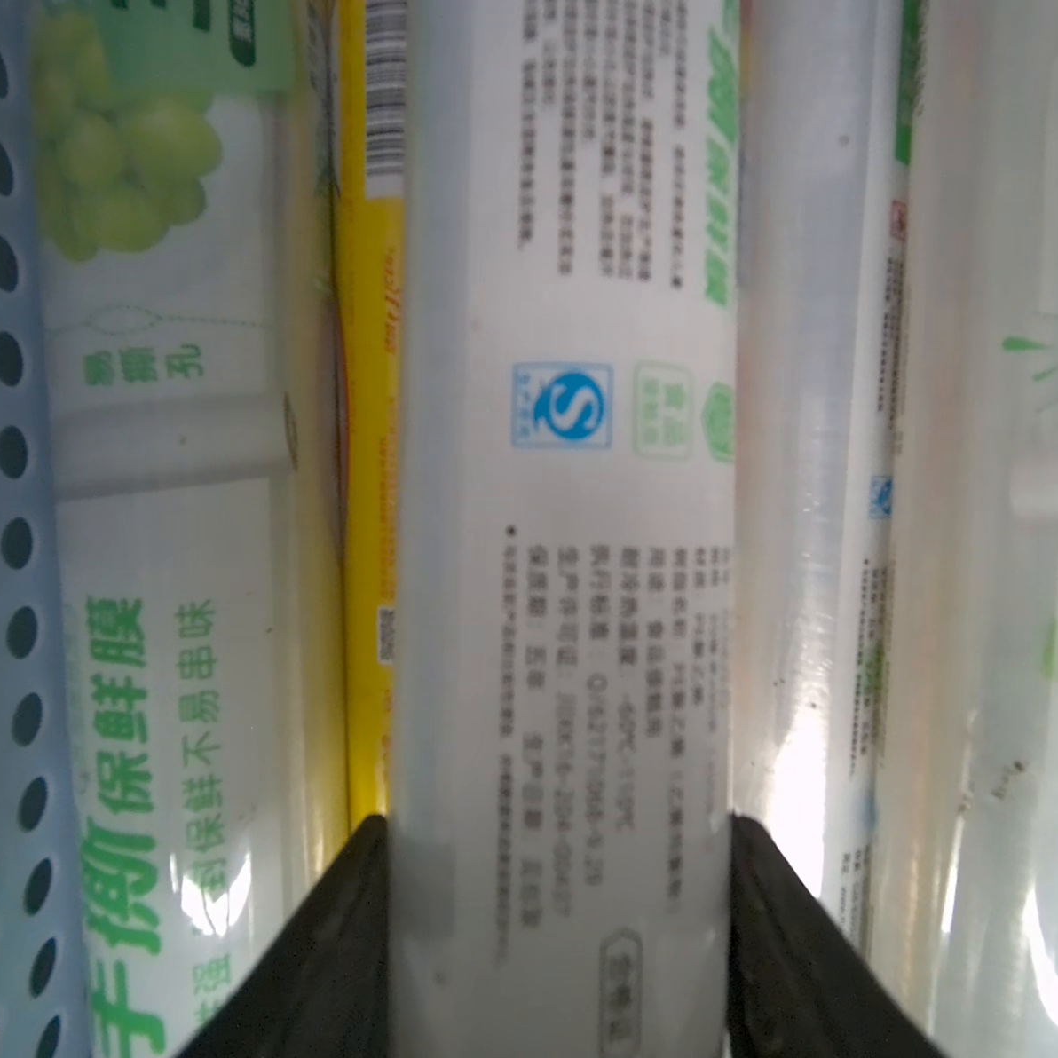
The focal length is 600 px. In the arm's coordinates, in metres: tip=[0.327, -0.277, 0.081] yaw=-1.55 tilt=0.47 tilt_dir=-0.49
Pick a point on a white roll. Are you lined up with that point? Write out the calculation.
White roll: pixel (564, 463)
Spot straight below the gripper: (563, 852)
Error right in the picture ~ -0.005 m
Error up in the picture ~ 0.057 m
Picture right, in the arm's axes = (cos(yaw), sin(yaw)) = (cos(-1.55), sin(-1.55)) = (0.021, -1.000)
Picture up, in the arm's axes = (-sin(yaw), cos(yaw)) = (1.000, 0.021)
Move = error right * picture right + error up * picture up = -0.005 * (0.021, -1.000) + 0.057 * (1.000, 0.021) = (0.057, 0.006) m
New position = tip + move = (0.327, -0.277) + (0.057, 0.006) = (0.384, -0.271) m
Length of the move = sqrt(0.057**2 + 0.006**2) = 0.057 m
Lined up (within 0.02 m)? 0.057 >= 0.02, so no
